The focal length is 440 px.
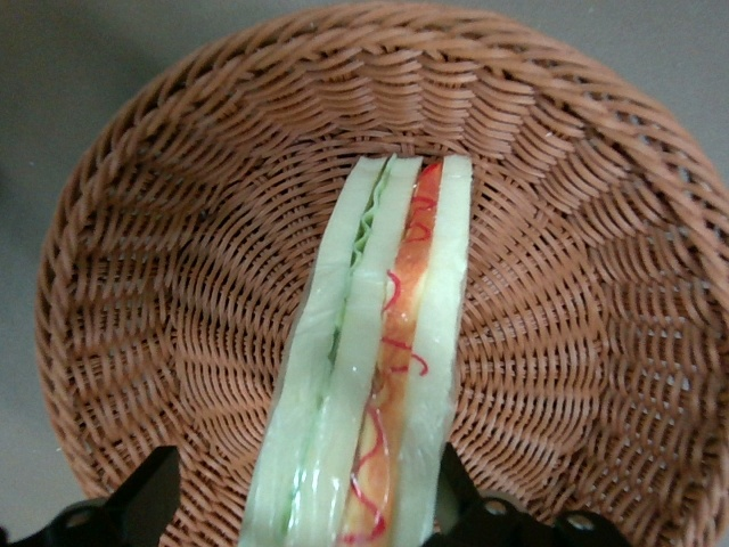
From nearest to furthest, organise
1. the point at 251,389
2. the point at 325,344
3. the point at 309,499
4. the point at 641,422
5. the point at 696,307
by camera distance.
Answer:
the point at 309,499 → the point at 325,344 → the point at 696,307 → the point at 641,422 → the point at 251,389

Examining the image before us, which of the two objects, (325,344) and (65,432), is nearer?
(325,344)

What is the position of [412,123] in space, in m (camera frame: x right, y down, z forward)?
(0.018, -0.063, 0.179)

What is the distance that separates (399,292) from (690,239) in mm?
101

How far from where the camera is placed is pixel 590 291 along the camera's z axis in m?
0.19

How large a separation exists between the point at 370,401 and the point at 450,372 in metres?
0.03

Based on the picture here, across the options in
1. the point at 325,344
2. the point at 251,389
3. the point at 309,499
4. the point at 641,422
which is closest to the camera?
the point at 309,499

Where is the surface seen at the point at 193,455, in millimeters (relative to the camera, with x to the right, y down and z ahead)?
(-94, 95, 238)

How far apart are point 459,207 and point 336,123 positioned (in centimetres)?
6.4

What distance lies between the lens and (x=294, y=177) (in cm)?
19.9

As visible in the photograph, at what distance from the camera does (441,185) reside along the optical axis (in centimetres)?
16.3

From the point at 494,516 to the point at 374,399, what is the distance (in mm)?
41

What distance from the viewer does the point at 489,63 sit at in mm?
143

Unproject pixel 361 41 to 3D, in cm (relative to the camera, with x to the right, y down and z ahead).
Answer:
(-0.2, -7.8, 14.5)

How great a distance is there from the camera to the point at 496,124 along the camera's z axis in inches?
6.53

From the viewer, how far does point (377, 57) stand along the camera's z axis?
151mm

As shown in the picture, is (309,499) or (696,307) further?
(696,307)

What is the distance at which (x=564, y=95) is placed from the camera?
0.14m

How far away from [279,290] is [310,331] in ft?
0.26

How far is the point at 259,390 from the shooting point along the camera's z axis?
0.744 ft

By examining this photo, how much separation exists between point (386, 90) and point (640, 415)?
0.566 feet

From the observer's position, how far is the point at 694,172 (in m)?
0.14

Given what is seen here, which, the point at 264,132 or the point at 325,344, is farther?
the point at 264,132
